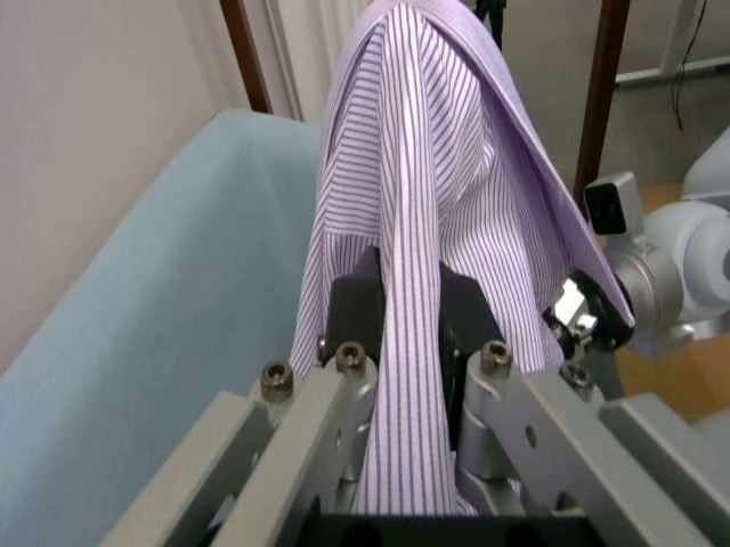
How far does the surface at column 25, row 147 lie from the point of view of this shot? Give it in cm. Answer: Around 44.5 centimeters
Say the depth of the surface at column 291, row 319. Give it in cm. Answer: Around 79.1 centimeters
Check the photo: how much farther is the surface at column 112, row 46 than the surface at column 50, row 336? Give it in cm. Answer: Around 15.3 centimeters
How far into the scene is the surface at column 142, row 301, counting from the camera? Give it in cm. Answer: Around 48.7 centimeters
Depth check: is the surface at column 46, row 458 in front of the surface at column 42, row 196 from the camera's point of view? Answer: Yes
